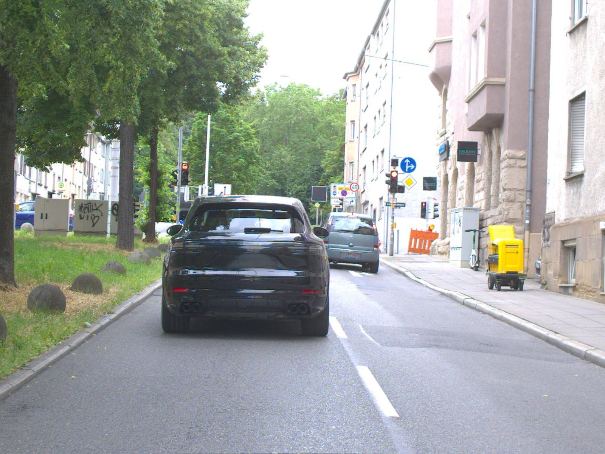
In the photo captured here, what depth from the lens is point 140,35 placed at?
20567mm

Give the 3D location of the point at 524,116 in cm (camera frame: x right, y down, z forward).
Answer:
(595, -296, 3490)

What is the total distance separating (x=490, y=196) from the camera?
39.6 m

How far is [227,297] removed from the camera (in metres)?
14.4

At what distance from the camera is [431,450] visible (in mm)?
8499

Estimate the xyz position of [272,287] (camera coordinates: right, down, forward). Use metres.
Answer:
(-0.34, 0.66, 14.27)

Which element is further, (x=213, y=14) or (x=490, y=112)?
(x=490, y=112)

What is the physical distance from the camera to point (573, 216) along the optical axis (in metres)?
28.2

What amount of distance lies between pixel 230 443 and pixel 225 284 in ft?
19.7

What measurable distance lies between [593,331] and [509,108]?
1756 cm

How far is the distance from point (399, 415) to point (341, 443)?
1411 millimetres

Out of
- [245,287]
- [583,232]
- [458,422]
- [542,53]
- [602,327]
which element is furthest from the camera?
[542,53]

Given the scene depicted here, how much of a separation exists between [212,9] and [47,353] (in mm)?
19496

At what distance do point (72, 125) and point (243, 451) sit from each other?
26172 mm

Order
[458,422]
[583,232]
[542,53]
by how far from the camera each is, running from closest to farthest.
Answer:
[458,422]
[583,232]
[542,53]

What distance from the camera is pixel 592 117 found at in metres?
27.4

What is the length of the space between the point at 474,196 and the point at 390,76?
36.0m

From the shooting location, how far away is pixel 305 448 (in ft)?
27.3

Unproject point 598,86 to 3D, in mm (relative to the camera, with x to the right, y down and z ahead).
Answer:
(6013, -2824, 26408)

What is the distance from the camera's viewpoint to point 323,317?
48.5 ft

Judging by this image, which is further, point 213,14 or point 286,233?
point 213,14

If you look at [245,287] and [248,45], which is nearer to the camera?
[245,287]

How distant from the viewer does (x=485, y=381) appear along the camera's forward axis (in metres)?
12.7
